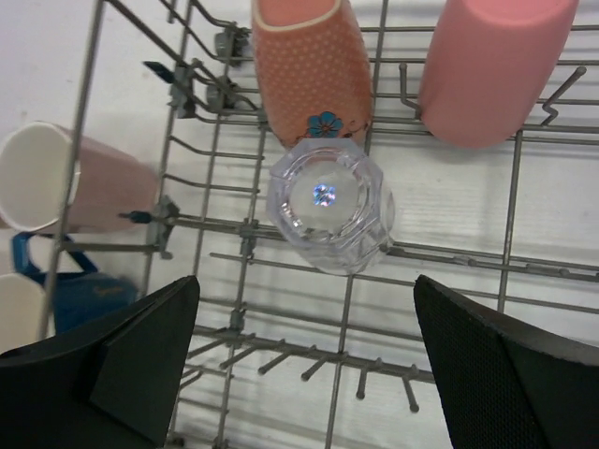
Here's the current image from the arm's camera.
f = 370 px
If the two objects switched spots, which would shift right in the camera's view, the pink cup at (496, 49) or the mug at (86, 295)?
The mug

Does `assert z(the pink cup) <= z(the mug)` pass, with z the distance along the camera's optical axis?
Yes

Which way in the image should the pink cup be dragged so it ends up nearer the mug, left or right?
Left

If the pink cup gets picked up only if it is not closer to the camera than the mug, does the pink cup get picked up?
No

